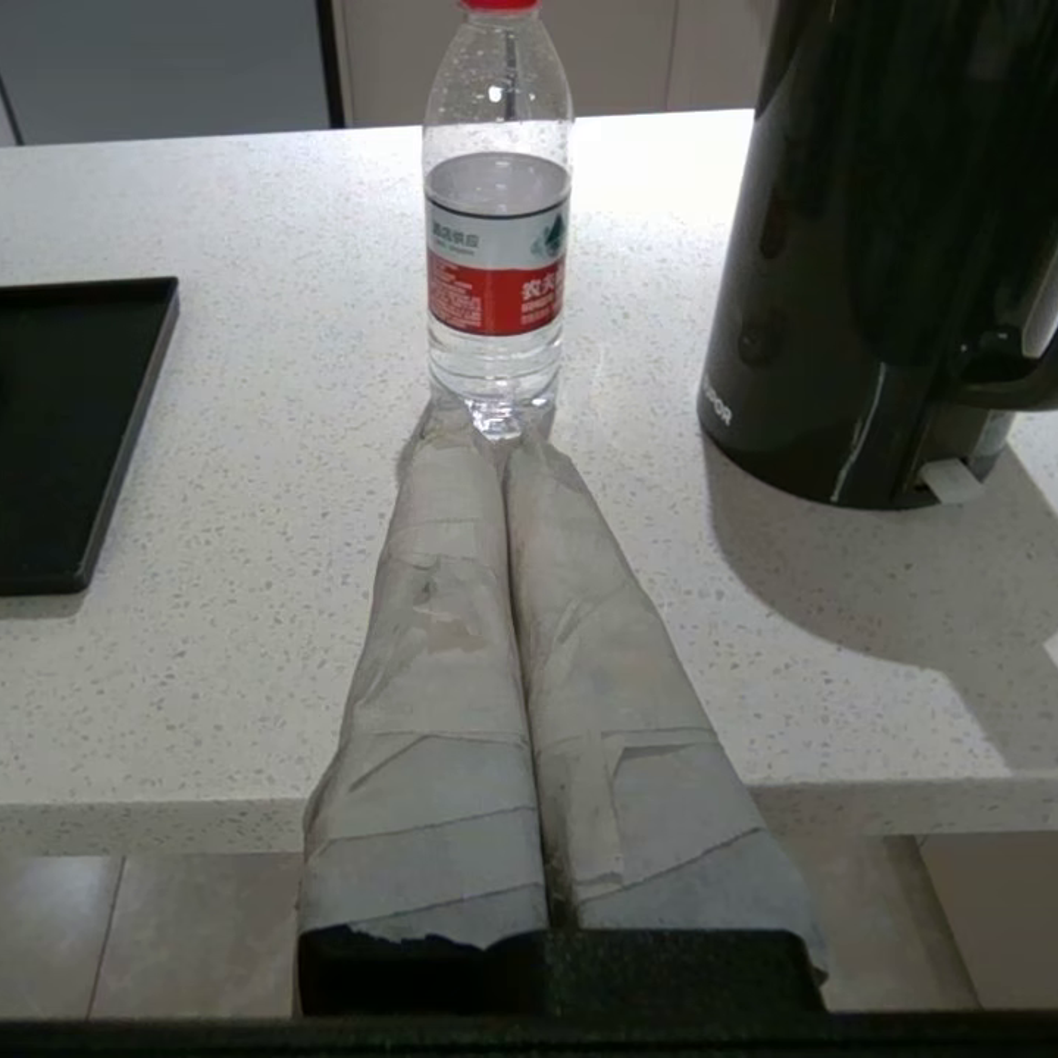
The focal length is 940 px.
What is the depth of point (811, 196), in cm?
34.0
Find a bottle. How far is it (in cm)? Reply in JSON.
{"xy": [501, 90], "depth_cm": 35.1}
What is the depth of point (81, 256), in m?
0.595
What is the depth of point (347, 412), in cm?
47.3
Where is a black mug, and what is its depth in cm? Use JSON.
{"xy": [1004, 152], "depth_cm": 29.6}
